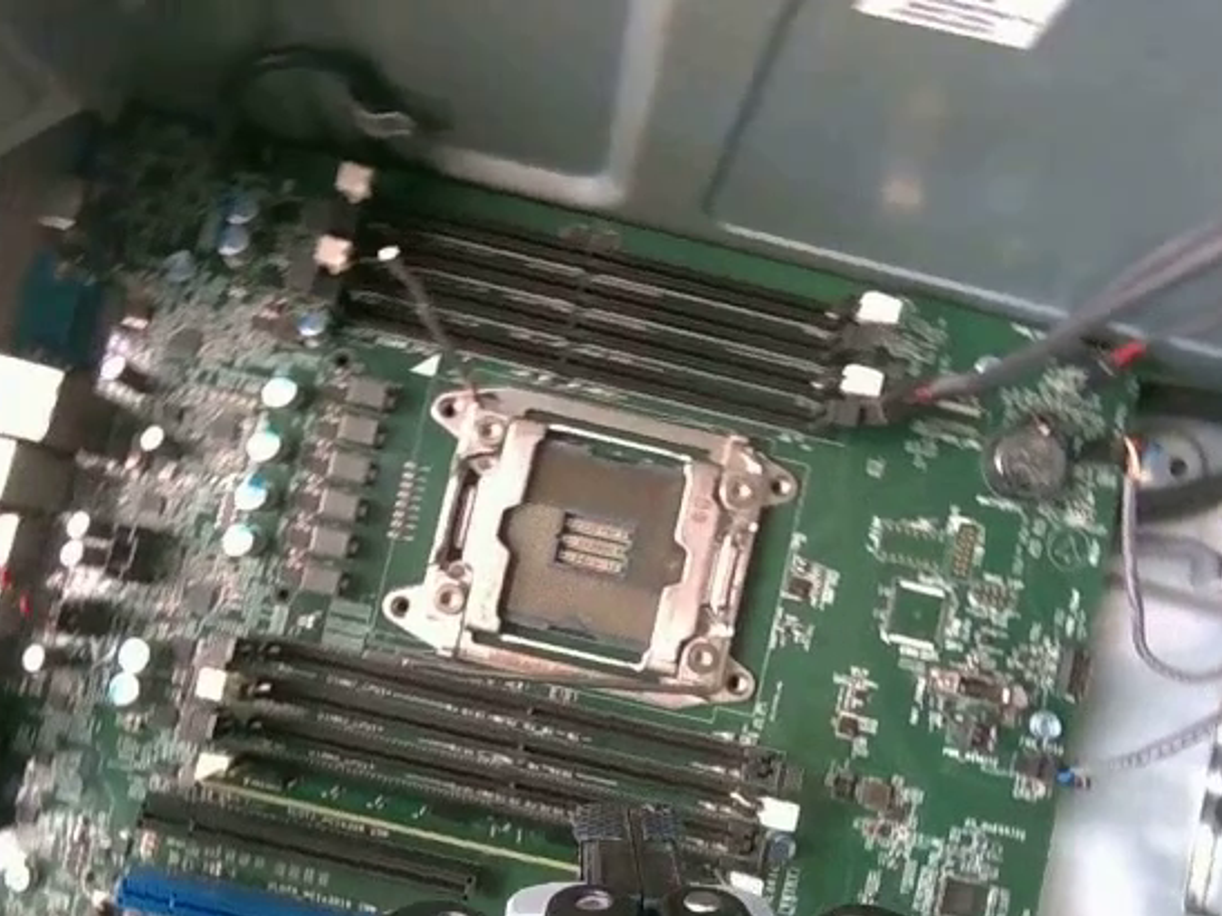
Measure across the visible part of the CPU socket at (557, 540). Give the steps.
Physical span: about 8.4 cm
Edges: (440, 515), (741, 579)
Span in the image = sqrt((741 - 440)^2 + (579 - 515)^2) = 308 px
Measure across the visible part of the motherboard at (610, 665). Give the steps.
Physical span: about 28.6 cm
Edges: (37, 589), (1064, 727)
Span in the image = sqrt((1064 - 37)^2 + (727 - 589)^2) = 1036 px
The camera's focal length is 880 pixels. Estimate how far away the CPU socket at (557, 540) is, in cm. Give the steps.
Distance from the camera = focal length * physical span / span in the image = 880 * 8.4 / 308 = 24.0 cm
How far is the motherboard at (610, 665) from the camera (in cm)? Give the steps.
Distance from the camera = focal length * physical span / span in the image = 880 * 28.6 / 1036 = 24.3 cm
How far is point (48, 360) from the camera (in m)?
0.236
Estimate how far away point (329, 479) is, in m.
0.241
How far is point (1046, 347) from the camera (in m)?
0.192
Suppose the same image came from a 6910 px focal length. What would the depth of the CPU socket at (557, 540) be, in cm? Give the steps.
Distance from the camera = focal length * physical span / span in the image = 6910 * 8.4 / 308 = 188.5 cm
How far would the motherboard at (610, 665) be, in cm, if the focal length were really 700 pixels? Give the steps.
Distance from the camera = focal length * physical span / span in the image = 700 * 28.6 / 1036 = 19.3 cm
